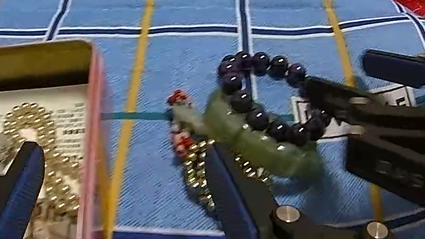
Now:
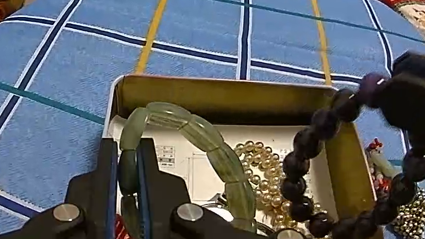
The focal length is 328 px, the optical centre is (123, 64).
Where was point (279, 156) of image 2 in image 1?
[51, 115]
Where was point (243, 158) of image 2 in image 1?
[18, 119]
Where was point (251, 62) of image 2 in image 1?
[59, 31]
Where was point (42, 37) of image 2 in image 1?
out of view
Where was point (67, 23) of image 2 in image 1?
out of view
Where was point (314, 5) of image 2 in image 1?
out of view
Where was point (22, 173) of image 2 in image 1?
out of view
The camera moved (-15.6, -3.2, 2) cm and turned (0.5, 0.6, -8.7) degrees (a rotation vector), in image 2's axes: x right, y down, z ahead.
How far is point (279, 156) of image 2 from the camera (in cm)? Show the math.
In image 1: (51, 115)
Lens distortion: too large to triangulate
Depth ≈ 19.0 cm
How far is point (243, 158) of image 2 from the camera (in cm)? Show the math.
In image 1: (18, 119)
Lens distortion: too large to triangulate
Depth ≈ 19.2 cm
